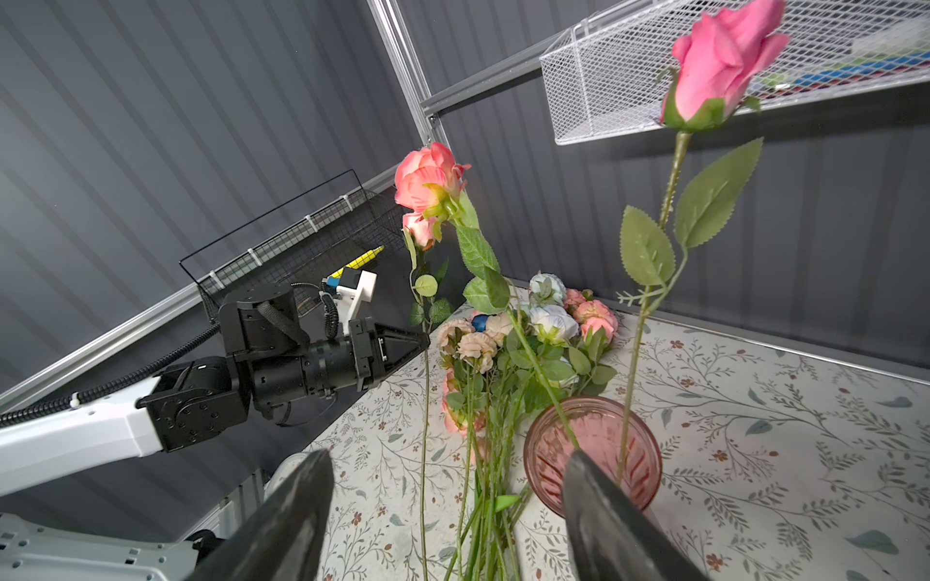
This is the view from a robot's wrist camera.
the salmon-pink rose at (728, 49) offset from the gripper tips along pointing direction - 5.3 inches.
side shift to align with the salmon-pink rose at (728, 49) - Right: 5.7 inches.
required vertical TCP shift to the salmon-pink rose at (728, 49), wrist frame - Up: 4.4 inches.
